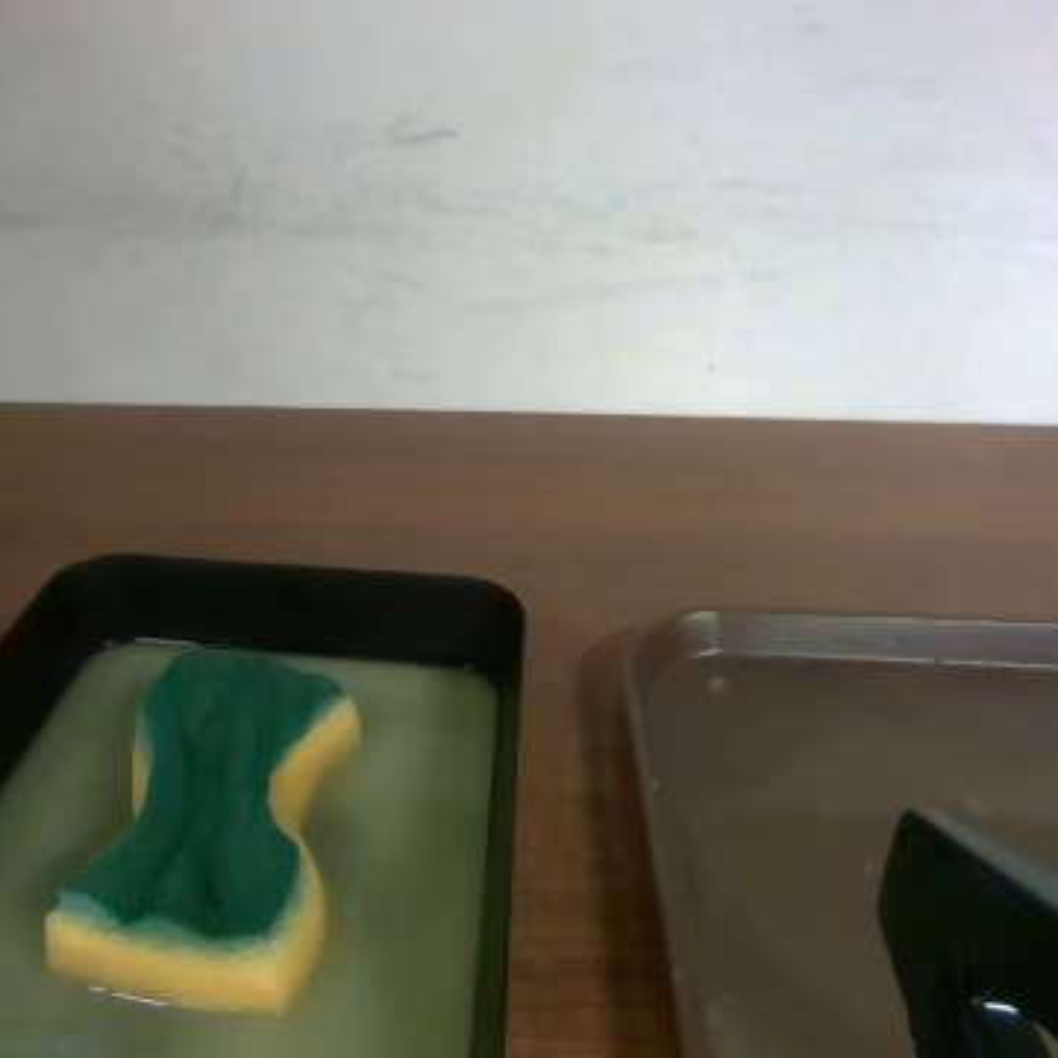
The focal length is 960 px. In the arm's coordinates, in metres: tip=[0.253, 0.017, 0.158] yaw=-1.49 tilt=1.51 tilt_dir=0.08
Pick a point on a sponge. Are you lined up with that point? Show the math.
Sponge: at (186, 924)
Going straight down, the gripper lands: below the picture
Gap right in the picture ≈ -0.061 m
Gap up in the picture ≈ 0.102 m
Picture right, in the arm's axes = (cos(yaw), sin(yaw)) = (cos(-1.49), sin(-1.49)) = (0.081, -0.997)
Picture up, in the arm's axes = (-sin(yaw), cos(yaw)) = (0.997, 0.081)
Move = gap right × picture right + gap up × picture up = -0.061 × (0.081, -0.997) + 0.102 × (0.997, 0.081) = (0.097, 0.069) m
Target = tip + move = (0.253, 0.017) + (0.097, 0.069) = (0.350, 0.086) m
Distance to move = √(0.097² + 0.069²) = 0.119 m
Lined up (within 0.02 m)? 0.119 ≥ 0.02, so no
